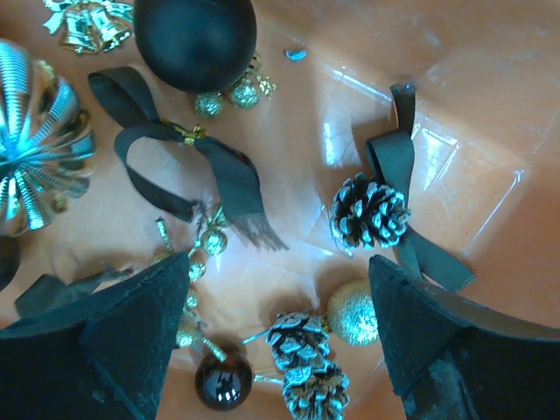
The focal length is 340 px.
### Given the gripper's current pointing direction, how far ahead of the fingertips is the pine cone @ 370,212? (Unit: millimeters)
Approximately 26 millimeters.

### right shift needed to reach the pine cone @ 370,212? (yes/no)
yes

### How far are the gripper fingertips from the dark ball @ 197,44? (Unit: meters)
Estimated at 0.089 meters.

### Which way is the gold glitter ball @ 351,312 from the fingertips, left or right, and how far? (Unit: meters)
For the gold glitter ball @ 351,312: 0.042 meters right.

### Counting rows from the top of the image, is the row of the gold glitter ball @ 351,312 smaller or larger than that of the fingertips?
The row number is larger for the gold glitter ball @ 351,312.

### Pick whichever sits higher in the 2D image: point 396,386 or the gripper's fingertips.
The gripper's fingertips are higher in the 2D image.

